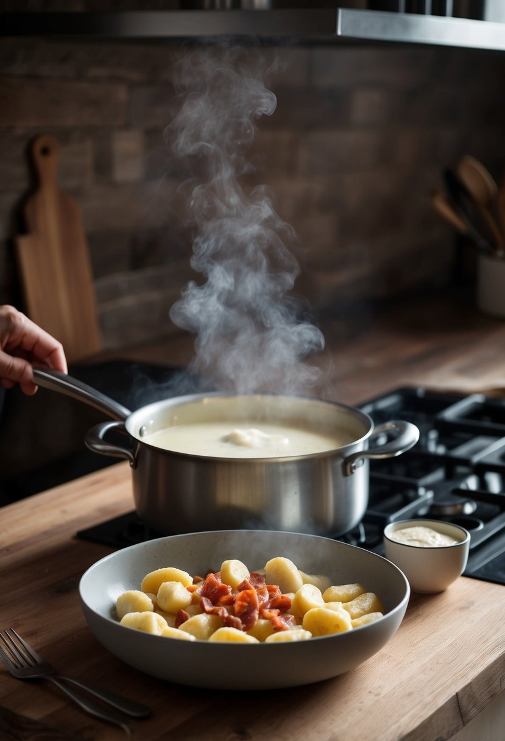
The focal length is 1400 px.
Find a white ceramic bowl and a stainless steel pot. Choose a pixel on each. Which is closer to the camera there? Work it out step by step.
White ceramic bowl: at (241, 655), depth ~ 103.9 cm
Stainless steel pot: at (241, 479), depth ~ 123.4 cm
Compare the depths: 103.9 < 123.4
Answer: white ceramic bowl
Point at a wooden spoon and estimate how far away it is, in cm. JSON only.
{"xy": [481, 193], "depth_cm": 259.4}
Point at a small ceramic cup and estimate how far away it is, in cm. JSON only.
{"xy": [429, 558], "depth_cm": 122.9}
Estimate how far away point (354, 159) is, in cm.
264.8
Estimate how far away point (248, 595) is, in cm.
111.2
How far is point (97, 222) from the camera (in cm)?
207.0
